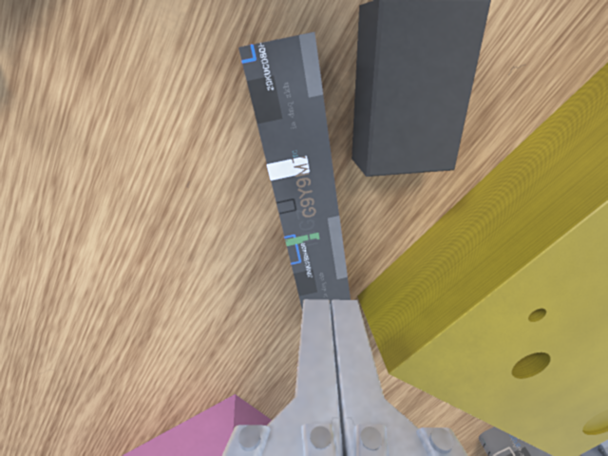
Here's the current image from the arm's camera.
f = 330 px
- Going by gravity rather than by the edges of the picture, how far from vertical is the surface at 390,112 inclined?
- 90 deg
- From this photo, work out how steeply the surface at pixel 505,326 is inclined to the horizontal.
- 0 deg
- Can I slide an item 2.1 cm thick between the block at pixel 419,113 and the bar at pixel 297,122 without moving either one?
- no
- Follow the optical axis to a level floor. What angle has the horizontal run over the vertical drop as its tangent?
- 31 deg
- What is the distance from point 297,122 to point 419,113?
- 5.0 cm
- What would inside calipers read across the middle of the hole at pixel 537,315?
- 0.9 cm
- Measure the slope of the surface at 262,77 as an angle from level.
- 0 deg
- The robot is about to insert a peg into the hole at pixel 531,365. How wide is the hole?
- 2.2 cm
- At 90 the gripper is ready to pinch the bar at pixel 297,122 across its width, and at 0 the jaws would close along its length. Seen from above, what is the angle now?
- 79 deg
